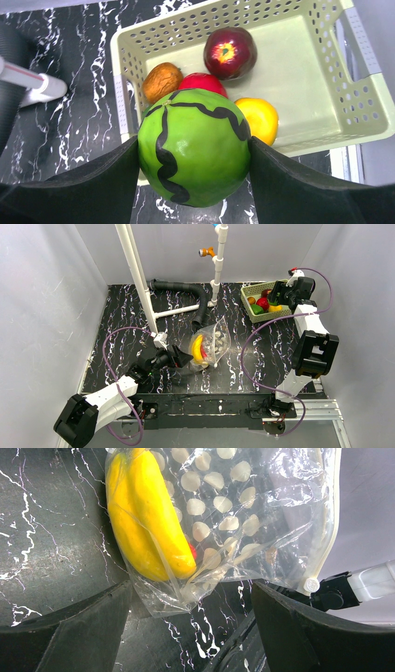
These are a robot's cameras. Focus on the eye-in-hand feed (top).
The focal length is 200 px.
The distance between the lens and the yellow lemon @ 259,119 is 0.248 m.
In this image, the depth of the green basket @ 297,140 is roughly 0.284 m.
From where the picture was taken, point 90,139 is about 0.352 m away.
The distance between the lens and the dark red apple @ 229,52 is 0.241 m.
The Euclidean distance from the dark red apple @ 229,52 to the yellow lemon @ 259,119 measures 0.089 m.
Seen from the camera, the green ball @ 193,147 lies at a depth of 0.107 m.
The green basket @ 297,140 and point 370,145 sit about 0.090 m from each other.
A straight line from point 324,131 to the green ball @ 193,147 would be 0.249 m long.
